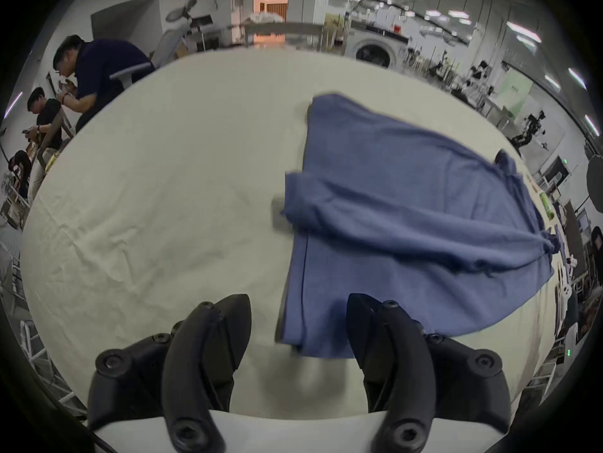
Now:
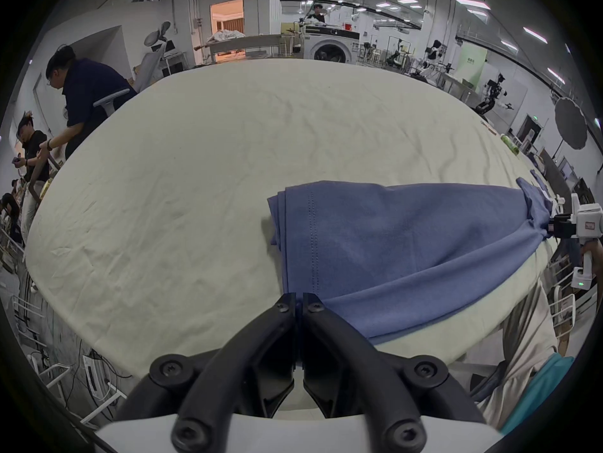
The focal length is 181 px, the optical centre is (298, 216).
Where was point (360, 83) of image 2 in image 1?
[415, 108]
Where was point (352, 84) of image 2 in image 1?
[406, 109]
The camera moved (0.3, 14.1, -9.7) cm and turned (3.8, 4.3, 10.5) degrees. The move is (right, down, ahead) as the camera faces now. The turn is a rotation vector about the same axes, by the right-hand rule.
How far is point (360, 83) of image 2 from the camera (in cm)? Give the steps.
Match in image 1: (415, 108)
Lens distortion: too large to triangulate
Depth by eye ≈ 42.8 cm
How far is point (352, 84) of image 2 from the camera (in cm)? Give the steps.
Match in image 1: (406, 109)
Lens distortion: too large to triangulate
Depth by eye ≈ 40.9 cm
